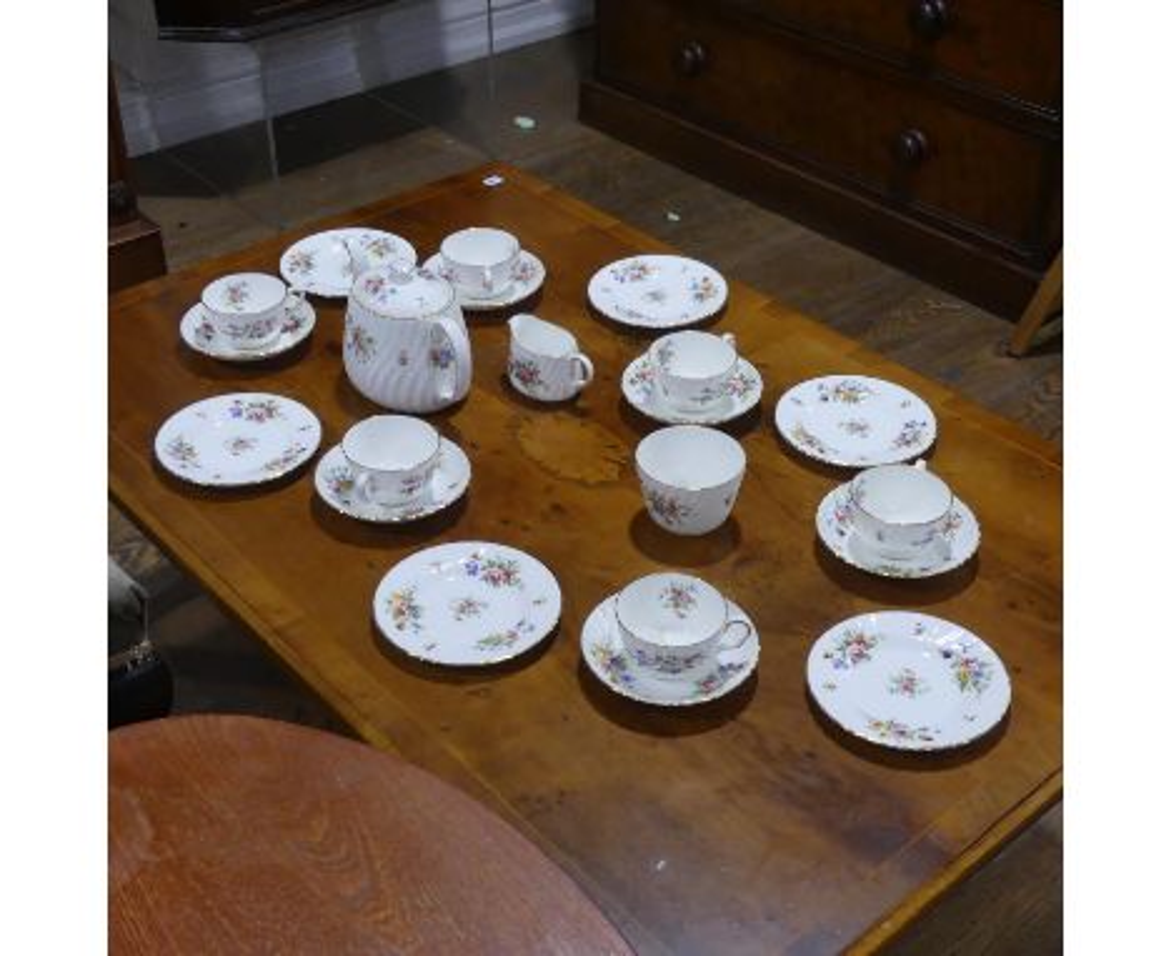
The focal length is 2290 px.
| real distance the white teacup at (676,624) to point (566,551) (m) | 0.15 |
| the teapot lid range from camera (m) | 2.14 |
| measured depth of point (566,551) (m) | 1.99 |
| depth reading for the white teapot (m) | 2.10 |
| the white teacup at (676,624) distance from lens (m) | 1.89 |
| the white porcelain plate at (909,681) z-depth (m) | 1.87 |
| point (504,459) depth from viewpoint (m) | 2.10 |
| point (969,454) z-depth (m) | 2.12 |
